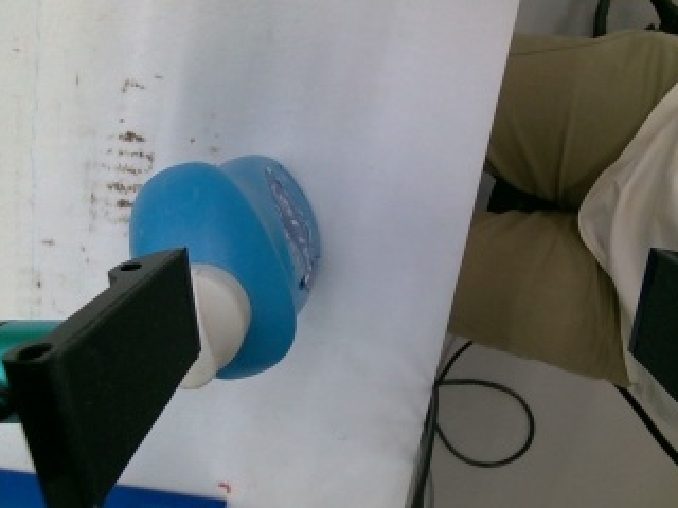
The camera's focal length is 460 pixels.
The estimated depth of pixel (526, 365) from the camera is 109.3 cm.
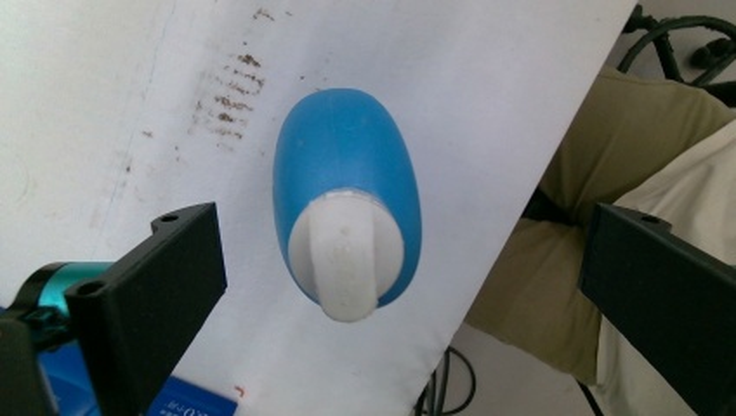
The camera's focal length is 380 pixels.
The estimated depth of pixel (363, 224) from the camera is 10.1 cm.
